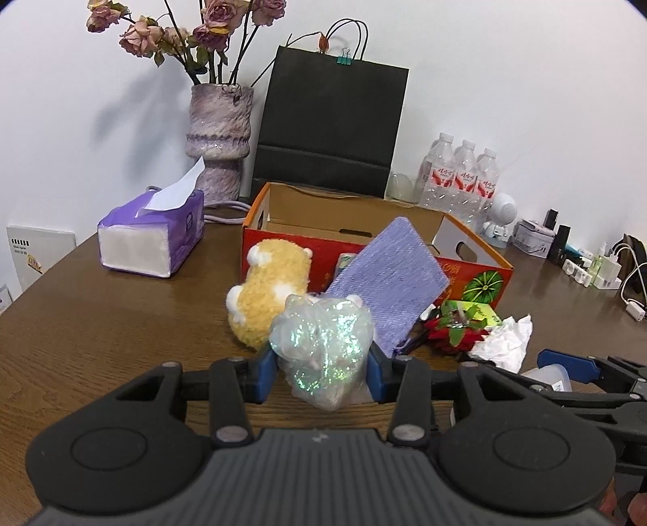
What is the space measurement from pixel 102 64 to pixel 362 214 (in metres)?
0.775

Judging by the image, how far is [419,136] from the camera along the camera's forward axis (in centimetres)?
62.5

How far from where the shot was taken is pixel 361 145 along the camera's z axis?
0.529 m

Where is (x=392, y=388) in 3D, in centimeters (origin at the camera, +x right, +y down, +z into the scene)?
(2.6, 4.3, 10.3)

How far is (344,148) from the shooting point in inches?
20.99

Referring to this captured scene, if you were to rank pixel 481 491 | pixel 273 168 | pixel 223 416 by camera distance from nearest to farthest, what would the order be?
pixel 481 491
pixel 223 416
pixel 273 168

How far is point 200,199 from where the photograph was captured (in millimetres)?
388

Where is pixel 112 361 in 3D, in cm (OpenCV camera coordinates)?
(-17.2, 7.4, 19.8)

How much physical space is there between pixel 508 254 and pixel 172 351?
724mm

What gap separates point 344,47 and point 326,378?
671mm

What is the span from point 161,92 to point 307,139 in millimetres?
394

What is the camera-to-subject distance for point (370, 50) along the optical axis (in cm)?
53.0

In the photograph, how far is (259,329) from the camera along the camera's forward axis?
0.219 meters

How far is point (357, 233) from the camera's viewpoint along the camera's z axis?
53.7 centimetres

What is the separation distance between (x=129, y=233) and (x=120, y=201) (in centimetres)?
52.0

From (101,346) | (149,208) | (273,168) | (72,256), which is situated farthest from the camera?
(273,168)

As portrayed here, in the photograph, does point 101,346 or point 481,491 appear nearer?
point 481,491

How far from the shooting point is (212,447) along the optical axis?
5.5 centimetres

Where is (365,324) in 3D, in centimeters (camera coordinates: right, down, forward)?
(2.0, 2.3, 13.3)

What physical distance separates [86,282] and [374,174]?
0.507 metres

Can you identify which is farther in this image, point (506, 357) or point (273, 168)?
point (273, 168)

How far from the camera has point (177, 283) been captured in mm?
315

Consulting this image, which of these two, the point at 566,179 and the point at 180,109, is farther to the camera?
the point at 566,179
